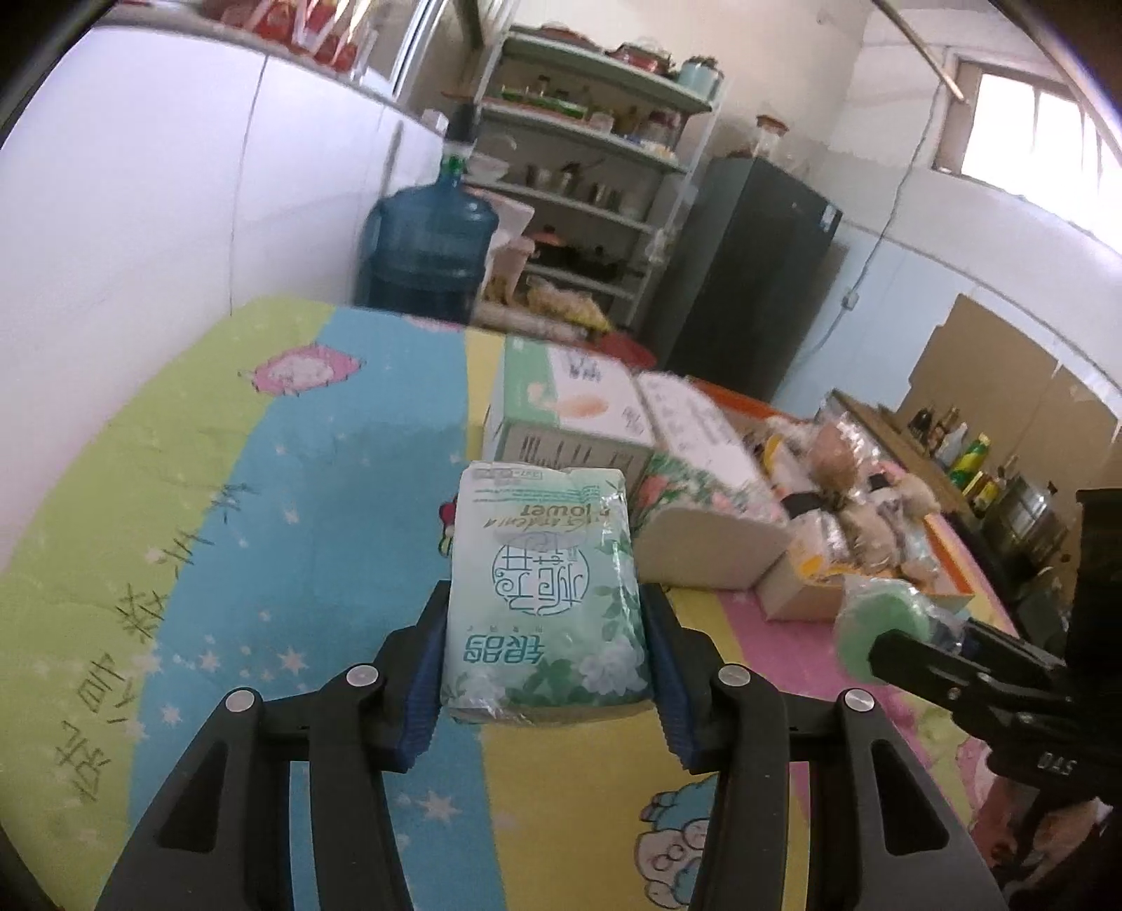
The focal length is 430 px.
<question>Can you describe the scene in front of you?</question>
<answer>I'm looking across a surface covered with a colourful cartoon-patterned cloth, with a pale green plastic-wrapped pack held up between black gripper fingers. Boxes and a tray of wrapped items sit behind it. Further back are a shelf full of kitchenware, a tall dark cabinet or fridge, and a bright window.</answer>
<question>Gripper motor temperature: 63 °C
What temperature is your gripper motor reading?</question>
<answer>63 °C</answer>
<question>is the pale green tissue pack located at column 541, row 547 over 60 mm wide
Write 1 for yes and 0 for no.</question>
<answer>0</answer>
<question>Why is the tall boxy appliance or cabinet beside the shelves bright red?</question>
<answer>It isn't red; it's dark grey.</answer>
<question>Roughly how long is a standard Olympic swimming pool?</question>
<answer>50 metres</answer>
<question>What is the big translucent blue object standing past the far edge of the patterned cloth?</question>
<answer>A large water jug</answer>
